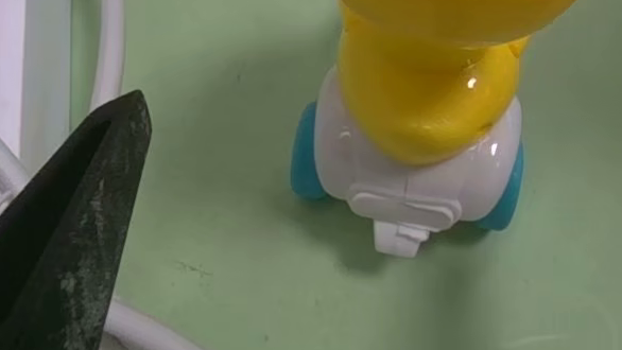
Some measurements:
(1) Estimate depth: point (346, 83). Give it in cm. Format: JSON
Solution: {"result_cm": 14.7}
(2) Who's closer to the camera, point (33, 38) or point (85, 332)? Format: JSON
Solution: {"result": "point (85, 332)"}
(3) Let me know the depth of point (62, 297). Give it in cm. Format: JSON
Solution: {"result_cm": 8.4}
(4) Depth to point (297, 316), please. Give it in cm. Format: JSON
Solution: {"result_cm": 17.5}
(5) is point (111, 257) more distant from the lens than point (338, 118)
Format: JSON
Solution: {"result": false}
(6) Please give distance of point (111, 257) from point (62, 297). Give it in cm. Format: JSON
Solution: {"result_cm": 1.9}
